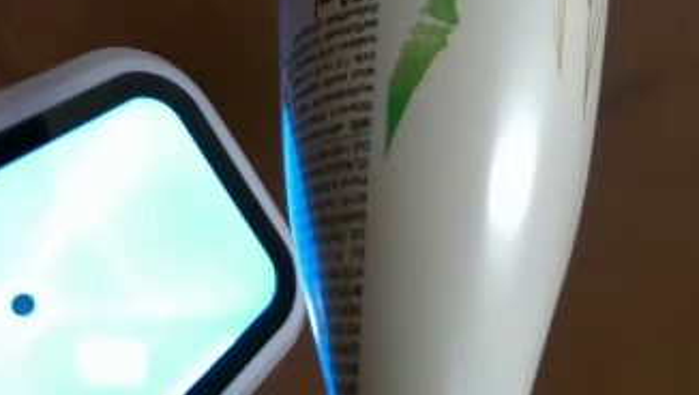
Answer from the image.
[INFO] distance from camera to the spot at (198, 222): 17.6 cm
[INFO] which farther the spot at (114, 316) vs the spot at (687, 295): The spot at (687, 295)
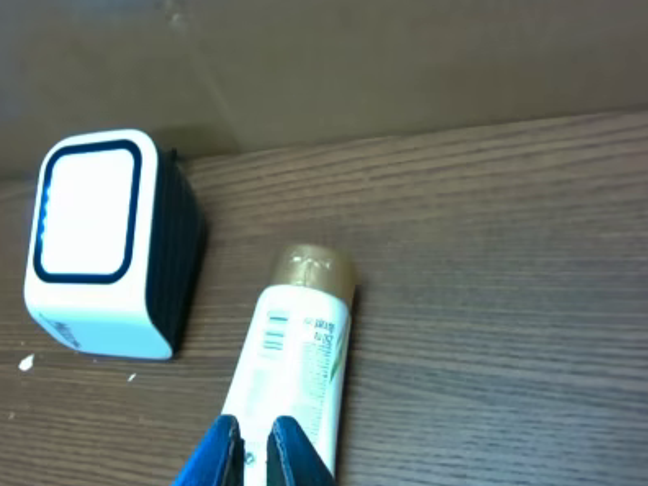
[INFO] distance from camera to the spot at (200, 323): 33.1 cm
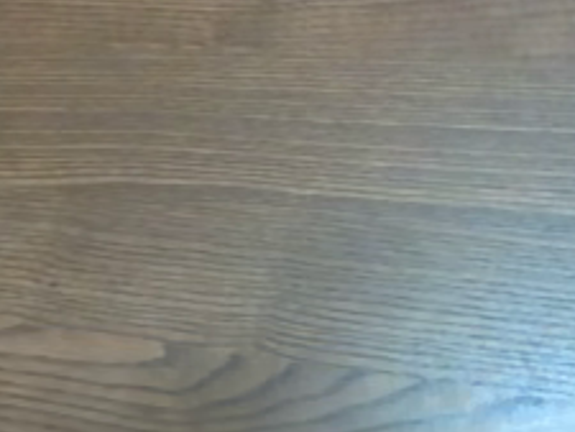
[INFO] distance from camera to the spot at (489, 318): 43.2 cm
